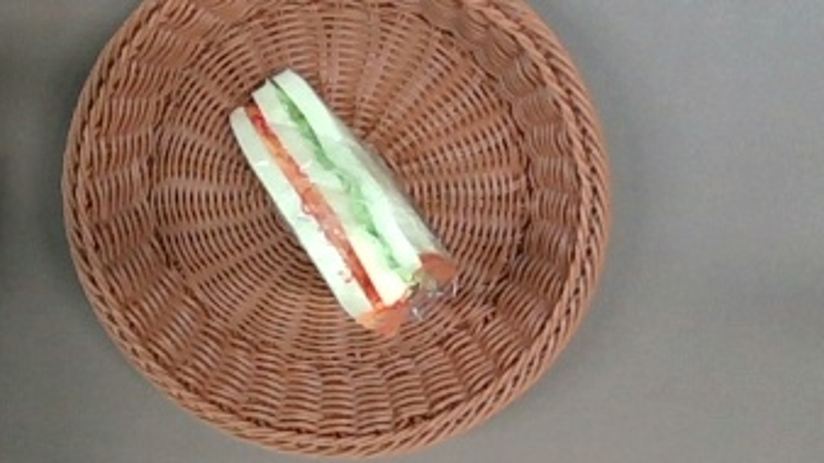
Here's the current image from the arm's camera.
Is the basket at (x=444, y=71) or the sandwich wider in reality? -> The basket.
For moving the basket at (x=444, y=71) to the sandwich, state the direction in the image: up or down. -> Down.
